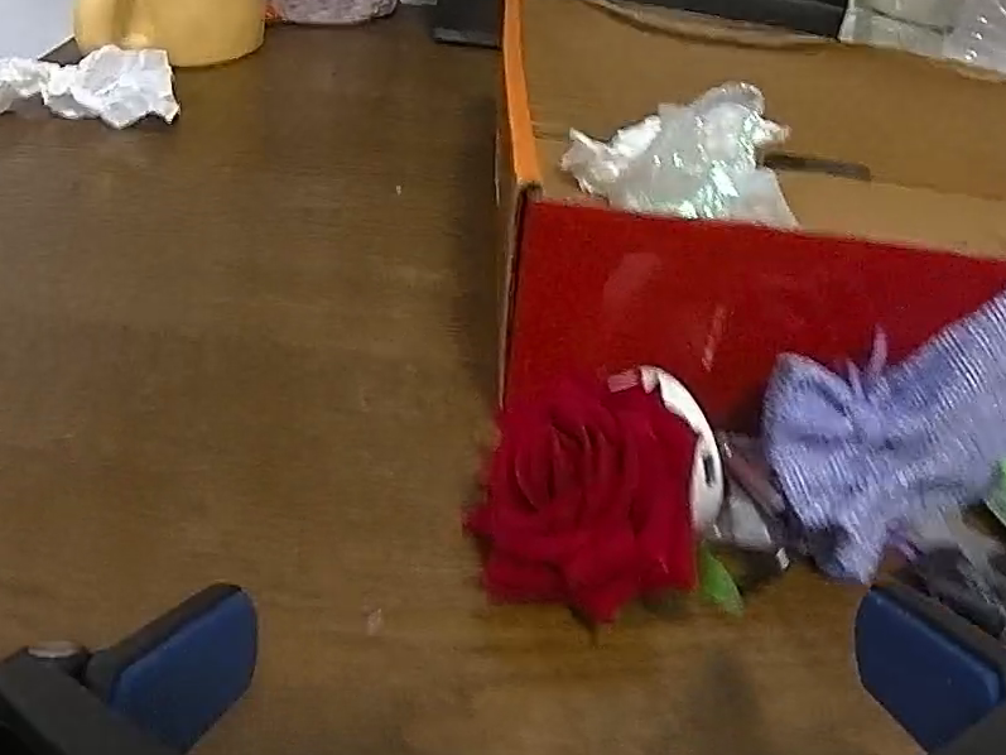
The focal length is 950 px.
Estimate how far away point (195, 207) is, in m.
0.346
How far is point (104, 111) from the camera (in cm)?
39.7
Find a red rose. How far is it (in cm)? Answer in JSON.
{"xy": [579, 519], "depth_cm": 19.6}
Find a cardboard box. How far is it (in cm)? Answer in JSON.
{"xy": [917, 211], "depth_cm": 44.1}
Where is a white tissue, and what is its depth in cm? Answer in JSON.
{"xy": [118, 86], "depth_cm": 41.1}
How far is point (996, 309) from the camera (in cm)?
20.7
